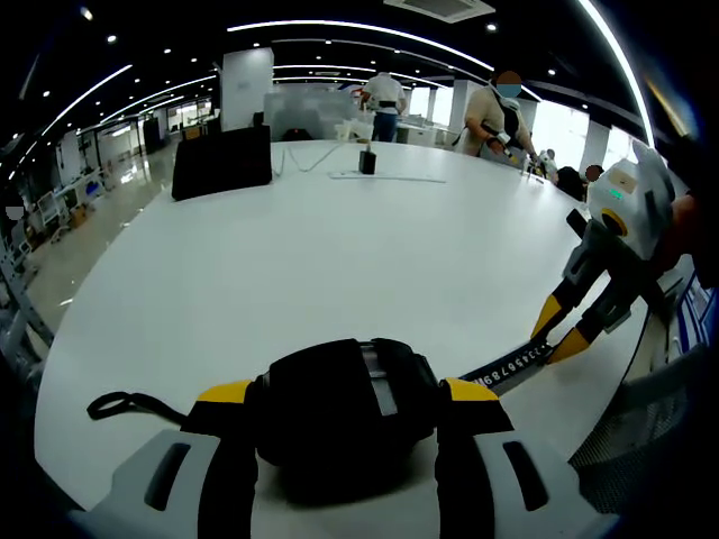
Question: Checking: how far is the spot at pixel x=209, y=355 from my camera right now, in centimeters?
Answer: Somewhere near 15.8 cm.

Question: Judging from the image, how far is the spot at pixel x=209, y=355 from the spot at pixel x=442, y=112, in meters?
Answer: Roughly 6.948 m in a straight line.

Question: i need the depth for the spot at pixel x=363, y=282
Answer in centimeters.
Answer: Depth: 24.0 cm.

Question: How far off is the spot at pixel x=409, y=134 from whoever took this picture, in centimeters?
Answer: It's about 335.7 cm away.

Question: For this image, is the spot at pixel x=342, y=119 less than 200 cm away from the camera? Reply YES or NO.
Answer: YES

